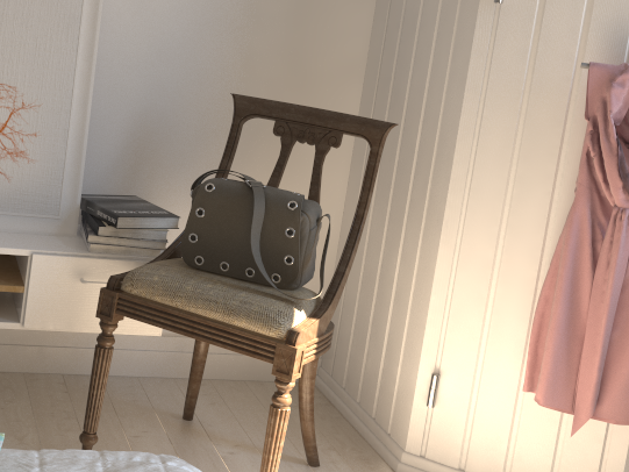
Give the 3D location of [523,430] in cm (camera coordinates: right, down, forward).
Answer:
(50, 47, 263)

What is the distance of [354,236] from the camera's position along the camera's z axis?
2566 mm

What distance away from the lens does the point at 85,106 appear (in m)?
2.73

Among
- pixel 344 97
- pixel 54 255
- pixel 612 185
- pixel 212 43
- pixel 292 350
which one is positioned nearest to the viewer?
pixel 292 350

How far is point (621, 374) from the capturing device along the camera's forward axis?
2479 mm

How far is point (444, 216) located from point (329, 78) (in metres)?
0.68

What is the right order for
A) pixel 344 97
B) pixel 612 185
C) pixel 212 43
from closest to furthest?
pixel 612 185, pixel 212 43, pixel 344 97

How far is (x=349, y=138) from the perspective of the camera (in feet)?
10.4

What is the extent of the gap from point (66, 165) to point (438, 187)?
3.25 feet

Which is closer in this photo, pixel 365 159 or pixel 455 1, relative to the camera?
pixel 455 1

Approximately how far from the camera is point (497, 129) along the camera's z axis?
256 cm

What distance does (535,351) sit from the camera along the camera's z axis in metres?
2.54

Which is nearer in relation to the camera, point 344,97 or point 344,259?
point 344,259

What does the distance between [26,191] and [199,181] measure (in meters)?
0.53

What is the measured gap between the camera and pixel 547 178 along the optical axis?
8.29ft

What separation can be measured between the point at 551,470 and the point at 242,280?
0.88m

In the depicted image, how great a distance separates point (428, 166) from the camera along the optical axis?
2730mm

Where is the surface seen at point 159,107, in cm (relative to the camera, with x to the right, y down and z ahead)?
(-45, -37, 293)

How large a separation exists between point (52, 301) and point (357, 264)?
935 mm

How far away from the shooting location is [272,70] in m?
3.02

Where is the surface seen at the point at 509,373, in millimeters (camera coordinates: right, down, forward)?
(473, 331, 2626)

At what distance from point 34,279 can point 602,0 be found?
1.54m

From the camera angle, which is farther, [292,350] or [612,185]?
[612,185]
